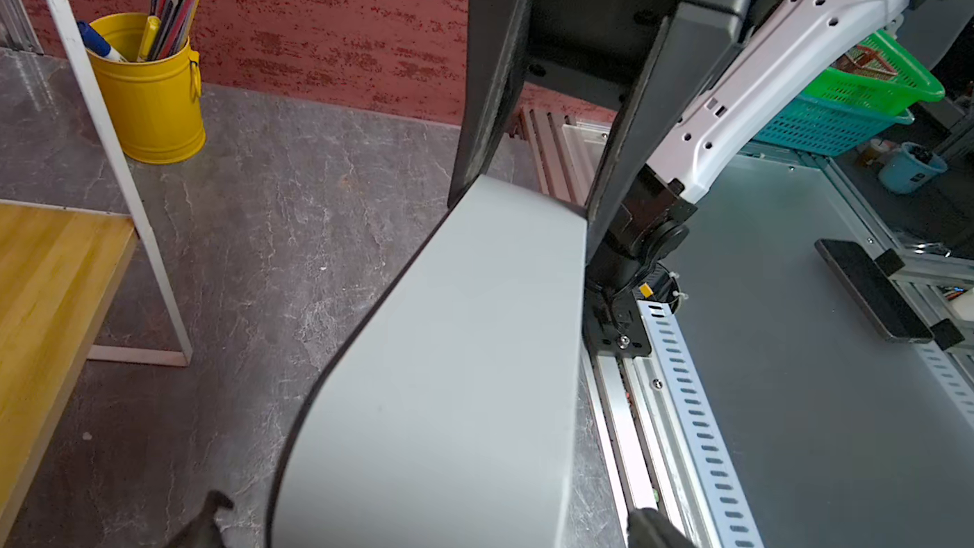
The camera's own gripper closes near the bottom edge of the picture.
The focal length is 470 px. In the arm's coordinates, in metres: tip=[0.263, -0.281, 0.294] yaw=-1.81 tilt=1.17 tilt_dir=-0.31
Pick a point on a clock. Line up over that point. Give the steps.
Clock: at (435, 432)
Spot straight below the gripper: (425, 533)
Gap right in the picture ≈ -0.004 m
Gap up in the picture ≈ 0.005 m
Picture right, in the arm's axes = (cos(yaw), sin(yaw)) = (cos(-1.81), sin(-1.81)) = (-0.237, -0.972)
Picture up, in the arm's axes = (-sin(yaw), cos(yaw)) = (0.972, -0.237)
Move = gap right × picture right + gap up × picture up = -0.004 × (-0.237, -0.972) + 0.005 × (0.972, -0.237) = (0.006, 0.003) m
Goal = tip + move = (0.263, -0.281) + (0.006, 0.003) = (0.269, -0.278) m
Distance to move = √(0.006² + 0.003²) = 0.007 m
Lined up before moving (within 0.02 m)? 0.007 < 0.02, so yes
